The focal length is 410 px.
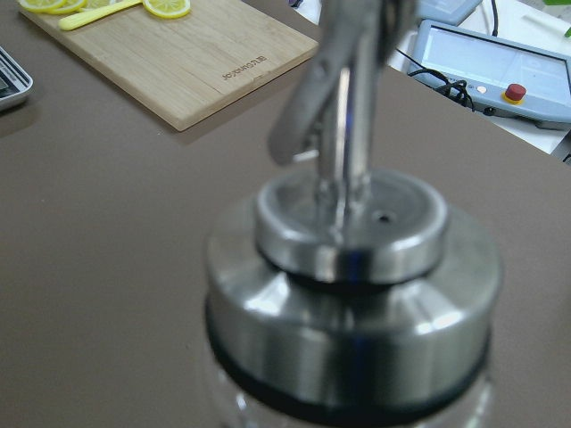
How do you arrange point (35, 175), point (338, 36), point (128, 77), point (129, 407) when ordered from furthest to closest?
point (128, 77), point (35, 175), point (129, 407), point (338, 36)

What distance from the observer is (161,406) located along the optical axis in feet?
0.887

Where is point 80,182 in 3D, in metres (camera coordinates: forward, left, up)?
(0.380, 0.189, 0.028)

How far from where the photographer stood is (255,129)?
1.485 ft

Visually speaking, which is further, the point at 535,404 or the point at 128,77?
the point at 128,77

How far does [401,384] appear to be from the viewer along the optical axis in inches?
5.83

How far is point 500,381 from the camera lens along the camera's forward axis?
1.006ft

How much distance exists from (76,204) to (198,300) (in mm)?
145

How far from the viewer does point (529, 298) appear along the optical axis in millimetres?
355

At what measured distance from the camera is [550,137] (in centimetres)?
66.7

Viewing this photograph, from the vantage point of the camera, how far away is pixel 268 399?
0.493 feet

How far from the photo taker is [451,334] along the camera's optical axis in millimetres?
162

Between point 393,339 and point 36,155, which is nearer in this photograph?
point 393,339

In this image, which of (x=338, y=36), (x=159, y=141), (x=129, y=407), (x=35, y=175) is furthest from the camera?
(x=159, y=141)

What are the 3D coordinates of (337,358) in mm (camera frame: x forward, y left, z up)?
(138, -17, -49)

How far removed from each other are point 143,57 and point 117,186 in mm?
189

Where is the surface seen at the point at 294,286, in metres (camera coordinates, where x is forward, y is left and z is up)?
(0.150, -0.003, -0.027)

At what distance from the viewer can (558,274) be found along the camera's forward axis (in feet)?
1.228

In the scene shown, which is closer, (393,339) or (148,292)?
(393,339)

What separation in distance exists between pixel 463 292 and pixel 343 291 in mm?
75

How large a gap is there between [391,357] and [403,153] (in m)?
0.344

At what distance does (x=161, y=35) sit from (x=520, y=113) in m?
0.555
